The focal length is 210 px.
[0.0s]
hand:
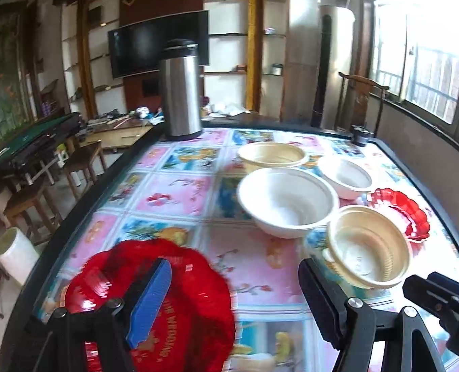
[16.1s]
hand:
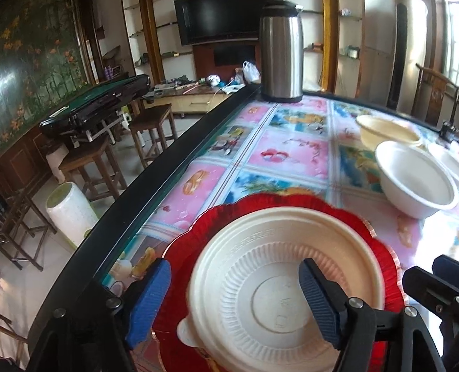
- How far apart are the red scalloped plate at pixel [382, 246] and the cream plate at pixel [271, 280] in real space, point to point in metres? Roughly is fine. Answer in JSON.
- {"answer_m": 0.11}
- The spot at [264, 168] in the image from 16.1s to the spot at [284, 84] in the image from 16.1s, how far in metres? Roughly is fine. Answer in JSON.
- {"answer_m": 0.33}
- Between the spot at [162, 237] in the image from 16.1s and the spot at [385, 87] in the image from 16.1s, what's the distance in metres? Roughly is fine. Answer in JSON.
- {"answer_m": 2.54}
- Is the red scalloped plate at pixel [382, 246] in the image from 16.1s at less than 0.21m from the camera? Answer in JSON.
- {"answer": true}
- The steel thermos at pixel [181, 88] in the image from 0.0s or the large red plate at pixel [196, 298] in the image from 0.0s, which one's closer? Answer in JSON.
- {"answer": "large red plate"}
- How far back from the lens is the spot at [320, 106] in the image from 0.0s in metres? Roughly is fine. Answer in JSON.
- {"answer_m": 1.83}
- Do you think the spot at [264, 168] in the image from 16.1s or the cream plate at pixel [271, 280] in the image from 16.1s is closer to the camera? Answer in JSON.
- {"answer": "cream plate at pixel [271, 280] in the image from 16.1s"}
